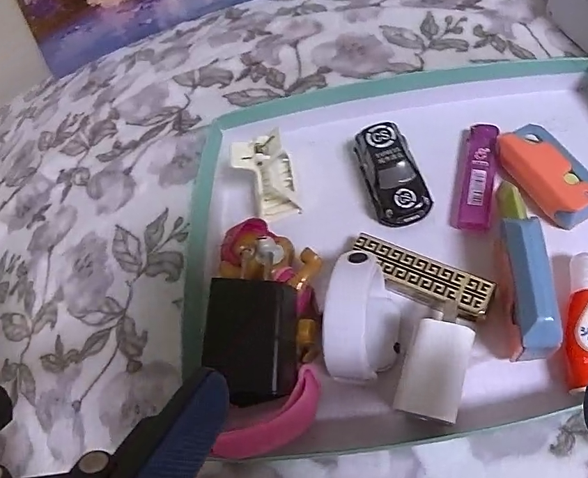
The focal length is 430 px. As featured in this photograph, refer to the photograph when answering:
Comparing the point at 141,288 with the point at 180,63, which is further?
the point at 180,63

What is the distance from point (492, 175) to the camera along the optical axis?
229 millimetres

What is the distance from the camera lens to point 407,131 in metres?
0.276

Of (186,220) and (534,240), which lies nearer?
(534,240)

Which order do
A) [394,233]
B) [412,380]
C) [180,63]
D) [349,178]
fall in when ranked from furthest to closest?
1. [180,63]
2. [349,178]
3. [394,233]
4. [412,380]

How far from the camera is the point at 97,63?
1.647ft

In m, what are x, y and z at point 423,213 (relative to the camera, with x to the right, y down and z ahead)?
(0.071, -0.014, 0.230)

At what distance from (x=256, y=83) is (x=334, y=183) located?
145 mm

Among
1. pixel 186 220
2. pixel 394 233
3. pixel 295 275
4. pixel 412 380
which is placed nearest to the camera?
pixel 412 380

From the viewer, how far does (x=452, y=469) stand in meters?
0.169

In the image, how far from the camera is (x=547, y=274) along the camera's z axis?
16.2 centimetres

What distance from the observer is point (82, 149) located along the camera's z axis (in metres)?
0.392

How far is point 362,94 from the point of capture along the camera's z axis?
28.1 cm

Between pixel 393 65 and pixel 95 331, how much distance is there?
30.1 cm

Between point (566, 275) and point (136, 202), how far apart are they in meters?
0.304

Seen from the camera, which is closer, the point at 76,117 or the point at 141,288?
the point at 141,288

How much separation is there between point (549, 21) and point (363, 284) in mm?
322

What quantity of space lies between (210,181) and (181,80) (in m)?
0.160

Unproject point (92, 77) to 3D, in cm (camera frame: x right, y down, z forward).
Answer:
(-27.1, -20.0, 48.2)

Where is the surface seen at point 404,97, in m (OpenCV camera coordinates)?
(0.073, -0.099, 0.280)

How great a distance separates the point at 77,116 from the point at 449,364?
0.470m

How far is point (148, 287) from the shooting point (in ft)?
0.916

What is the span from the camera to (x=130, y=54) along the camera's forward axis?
1.570 feet
